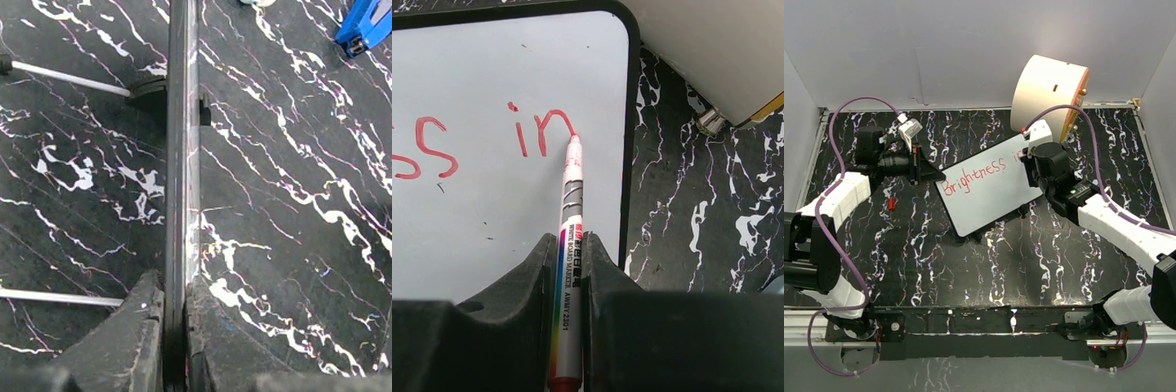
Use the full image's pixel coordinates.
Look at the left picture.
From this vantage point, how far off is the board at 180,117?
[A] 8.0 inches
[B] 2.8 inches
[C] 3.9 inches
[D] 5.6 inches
D
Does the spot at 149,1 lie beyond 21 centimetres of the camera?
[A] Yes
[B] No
A
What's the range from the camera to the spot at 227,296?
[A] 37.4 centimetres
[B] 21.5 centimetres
A
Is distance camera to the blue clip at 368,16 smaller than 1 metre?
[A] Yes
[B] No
A
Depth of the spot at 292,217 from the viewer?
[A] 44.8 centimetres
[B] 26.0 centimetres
A
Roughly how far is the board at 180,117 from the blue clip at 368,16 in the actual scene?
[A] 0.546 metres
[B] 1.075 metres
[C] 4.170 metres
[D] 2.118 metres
A
